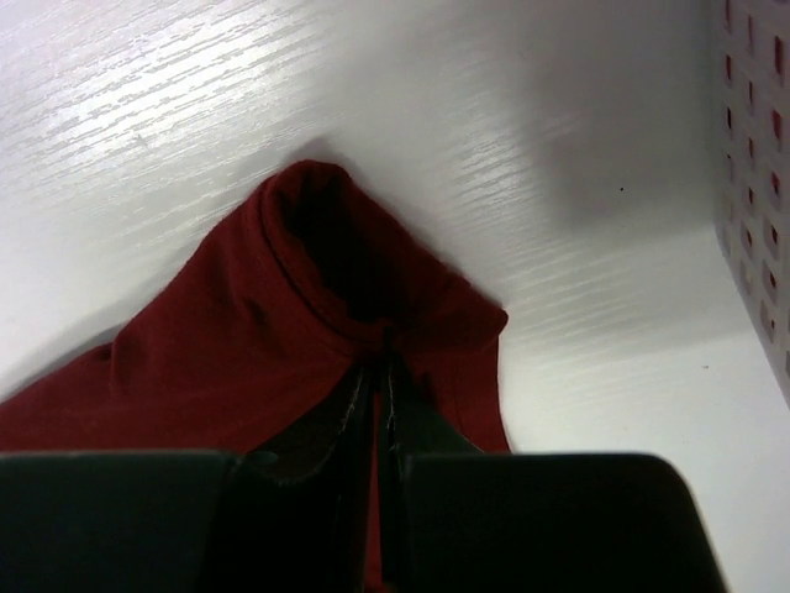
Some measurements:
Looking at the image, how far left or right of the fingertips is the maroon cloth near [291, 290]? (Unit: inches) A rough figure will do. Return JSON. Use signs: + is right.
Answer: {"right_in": -1}
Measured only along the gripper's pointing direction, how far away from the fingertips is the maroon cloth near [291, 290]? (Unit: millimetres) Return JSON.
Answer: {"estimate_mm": 8}
